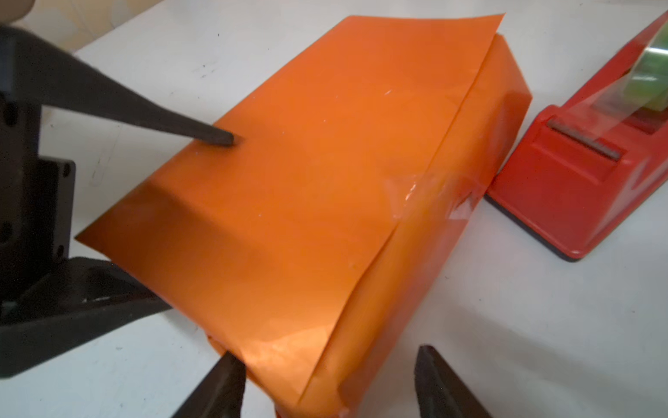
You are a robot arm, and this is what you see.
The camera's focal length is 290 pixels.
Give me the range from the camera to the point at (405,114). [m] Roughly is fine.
Around 0.14 m
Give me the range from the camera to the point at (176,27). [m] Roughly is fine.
Around 0.47 m
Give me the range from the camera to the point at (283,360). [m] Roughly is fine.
Around 0.09 m
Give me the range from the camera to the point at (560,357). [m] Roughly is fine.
Around 0.14 m
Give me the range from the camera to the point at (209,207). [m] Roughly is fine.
Around 0.12 m
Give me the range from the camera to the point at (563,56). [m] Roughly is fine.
Around 0.27 m
